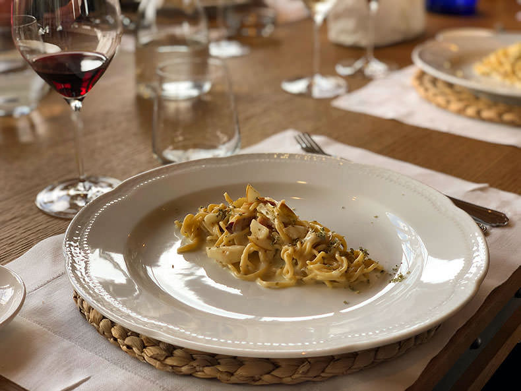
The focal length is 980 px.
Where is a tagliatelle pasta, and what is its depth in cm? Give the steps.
Position in the image: (274, 244)
Opposite edges: (175, 222), (383, 271)
Span in the image = √((383 - 175)² + (271 - 222)²) = 214 px
Actual span ≈ 15.0 cm
Depth = focal length × actual span / span in the image = 980 × 15.0 / 214 = 68.7 cm
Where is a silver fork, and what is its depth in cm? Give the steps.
Position in the image: (465, 206)
Opposite edges: (295, 138), (506, 223)
Span in the image = √((506 - 295)² + (223 - 138)²) = 227 px
Actual span ≈ 18.7 cm
Depth = focal length × actual span / span in the image = 980 × 18.7 / 227 = 80.7 cm
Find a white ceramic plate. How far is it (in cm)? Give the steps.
Position in the image: (252, 312)
Opposite edges: (67, 259), (486, 259)
Span in the image = 486 - 67 = 419 px
Actual span ≈ 29.1 cm
Depth = focal length × actual span / span in the image = 980 × 29.1 / 419 = 68.1 cm
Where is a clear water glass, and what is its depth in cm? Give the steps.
Position in the image: (194, 111)
Opposite edges: (192, 159), (196, 59)
Span in the image = √((196 - 192)² + (159 - 59)²) = 100 px
Actual span ≈ 9.4 cm
Depth = focal length × actual span / span in the image = 980 × 9.4 / 100 = 92.1 cm
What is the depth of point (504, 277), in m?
0.72
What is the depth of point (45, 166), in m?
0.94
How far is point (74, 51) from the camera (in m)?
0.77
